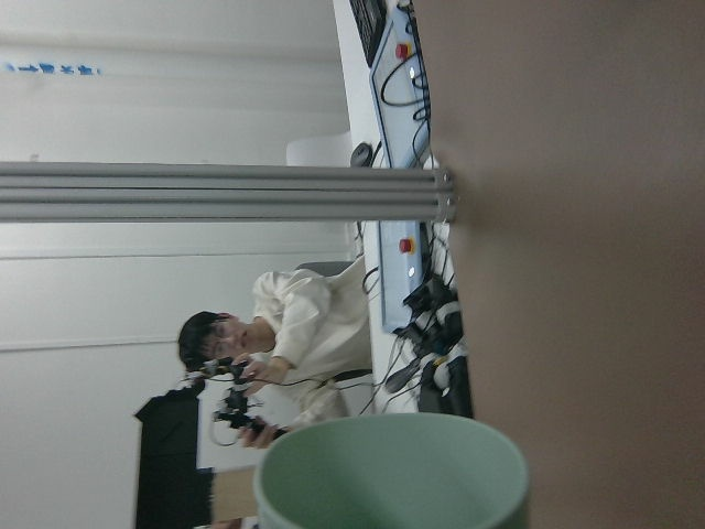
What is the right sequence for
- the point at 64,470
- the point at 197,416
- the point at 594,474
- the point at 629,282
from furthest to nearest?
the point at 64,470 → the point at 197,416 → the point at 594,474 → the point at 629,282

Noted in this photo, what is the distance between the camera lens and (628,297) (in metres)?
0.395

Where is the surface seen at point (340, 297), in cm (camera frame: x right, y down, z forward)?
(-4.0, 9.7, 169.4)

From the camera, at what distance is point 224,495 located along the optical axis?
107.6 cm

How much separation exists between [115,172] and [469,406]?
49.8cm

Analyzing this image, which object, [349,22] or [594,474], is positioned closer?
[594,474]

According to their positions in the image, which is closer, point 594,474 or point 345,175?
point 594,474

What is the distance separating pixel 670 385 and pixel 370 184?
1.273 ft

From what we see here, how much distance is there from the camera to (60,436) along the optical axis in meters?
2.167

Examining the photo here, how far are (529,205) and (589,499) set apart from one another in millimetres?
273

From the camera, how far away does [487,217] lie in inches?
23.14

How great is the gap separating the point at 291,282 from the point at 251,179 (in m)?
1.048

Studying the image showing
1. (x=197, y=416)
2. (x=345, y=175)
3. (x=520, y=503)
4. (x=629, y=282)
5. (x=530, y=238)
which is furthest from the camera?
(x=197, y=416)

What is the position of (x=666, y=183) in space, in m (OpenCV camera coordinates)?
(0.220, -0.059, 0.358)

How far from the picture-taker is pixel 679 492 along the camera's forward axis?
0.356m

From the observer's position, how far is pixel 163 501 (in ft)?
3.406

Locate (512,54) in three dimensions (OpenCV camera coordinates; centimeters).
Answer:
(16.6, -22.1, 53.1)

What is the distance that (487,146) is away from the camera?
1.915ft

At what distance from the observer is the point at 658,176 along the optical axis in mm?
366

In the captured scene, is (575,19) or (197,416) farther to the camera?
(197,416)

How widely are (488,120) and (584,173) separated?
0.569ft

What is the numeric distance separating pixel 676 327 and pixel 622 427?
0.324 feet

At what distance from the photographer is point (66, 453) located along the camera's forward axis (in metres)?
2.154
